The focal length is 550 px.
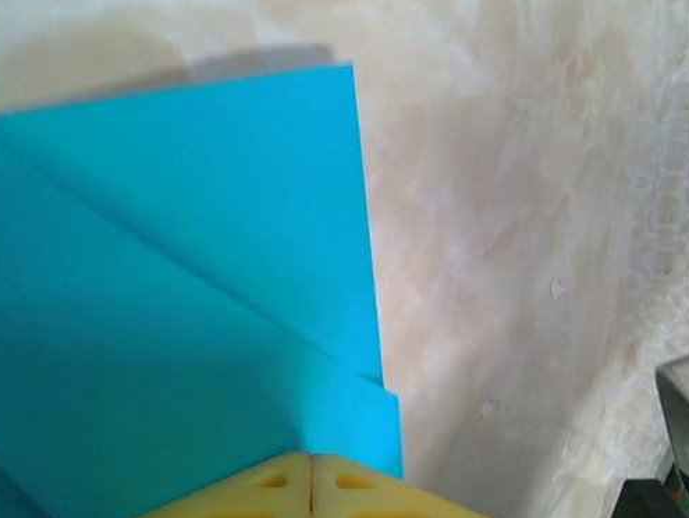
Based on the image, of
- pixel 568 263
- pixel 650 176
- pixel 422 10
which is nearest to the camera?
pixel 422 10

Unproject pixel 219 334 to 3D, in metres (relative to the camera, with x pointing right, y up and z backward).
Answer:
(-0.018, -0.011, -0.076)

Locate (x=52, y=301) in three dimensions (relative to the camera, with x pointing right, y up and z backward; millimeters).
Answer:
(-33, -5, -59)

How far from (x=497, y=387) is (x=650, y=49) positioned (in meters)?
0.163

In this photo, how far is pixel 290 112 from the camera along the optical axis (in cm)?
8.2

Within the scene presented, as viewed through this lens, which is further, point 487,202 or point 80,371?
point 487,202

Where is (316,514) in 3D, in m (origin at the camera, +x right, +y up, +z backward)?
(-0.004, -0.033, -0.069)

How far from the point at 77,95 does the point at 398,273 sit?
0.070 meters

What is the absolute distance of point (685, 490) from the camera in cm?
14.0

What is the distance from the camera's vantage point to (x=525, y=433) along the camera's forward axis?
17.8 centimetres

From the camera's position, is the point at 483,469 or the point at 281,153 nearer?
the point at 281,153

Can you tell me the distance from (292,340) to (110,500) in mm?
35

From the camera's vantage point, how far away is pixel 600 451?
25.5 cm

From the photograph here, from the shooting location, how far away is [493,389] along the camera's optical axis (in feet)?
0.510

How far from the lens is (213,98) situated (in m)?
0.072

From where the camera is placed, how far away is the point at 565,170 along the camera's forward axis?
17.5 centimetres

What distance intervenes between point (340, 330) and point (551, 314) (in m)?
0.109

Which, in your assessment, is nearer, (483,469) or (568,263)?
(483,469)

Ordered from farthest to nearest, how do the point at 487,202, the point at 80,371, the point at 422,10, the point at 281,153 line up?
the point at 487,202 > the point at 422,10 > the point at 281,153 > the point at 80,371

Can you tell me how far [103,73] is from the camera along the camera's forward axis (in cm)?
6.2

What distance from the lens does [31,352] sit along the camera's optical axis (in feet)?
0.191

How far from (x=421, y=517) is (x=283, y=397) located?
0.028m
